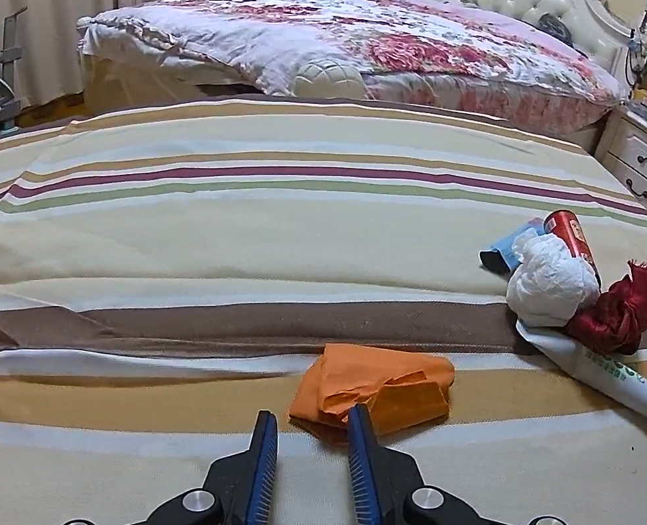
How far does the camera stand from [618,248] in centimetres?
23.9

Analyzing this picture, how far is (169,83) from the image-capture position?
2.529 ft

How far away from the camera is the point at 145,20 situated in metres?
0.881

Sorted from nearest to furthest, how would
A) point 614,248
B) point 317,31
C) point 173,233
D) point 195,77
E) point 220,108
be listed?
point 173,233, point 614,248, point 220,108, point 317,31, point 195,77

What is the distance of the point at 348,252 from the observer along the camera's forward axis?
7.81 inches

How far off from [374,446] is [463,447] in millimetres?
52

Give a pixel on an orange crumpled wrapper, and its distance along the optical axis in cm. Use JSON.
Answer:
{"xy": [376, 386], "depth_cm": 12.4}

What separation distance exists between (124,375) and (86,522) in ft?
0.264

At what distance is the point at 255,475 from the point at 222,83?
648 millimetres

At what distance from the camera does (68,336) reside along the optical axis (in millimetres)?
143

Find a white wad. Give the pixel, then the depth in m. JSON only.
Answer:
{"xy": [551, 282], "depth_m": 0.155}

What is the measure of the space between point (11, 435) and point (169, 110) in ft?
0.985

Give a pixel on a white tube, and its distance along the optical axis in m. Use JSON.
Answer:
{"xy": [614, 371], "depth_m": 0.143}

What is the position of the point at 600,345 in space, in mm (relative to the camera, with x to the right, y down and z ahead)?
(120, 31, 143)

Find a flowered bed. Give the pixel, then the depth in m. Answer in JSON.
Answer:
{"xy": [359, 44], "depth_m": 0.580}

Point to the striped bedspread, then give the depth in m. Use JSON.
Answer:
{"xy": [107, 249], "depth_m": 0.186}

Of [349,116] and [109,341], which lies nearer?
[109,341]

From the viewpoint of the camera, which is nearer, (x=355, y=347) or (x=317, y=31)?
(x=355, y=347)

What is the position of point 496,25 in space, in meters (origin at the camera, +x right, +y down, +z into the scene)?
(0.805, -1.151, 1.561)

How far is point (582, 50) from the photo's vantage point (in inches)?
62.54

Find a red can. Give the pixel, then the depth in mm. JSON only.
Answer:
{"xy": [571, 232], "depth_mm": 198}

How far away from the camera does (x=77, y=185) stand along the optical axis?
23.2 centimetres

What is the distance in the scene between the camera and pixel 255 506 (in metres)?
0.074
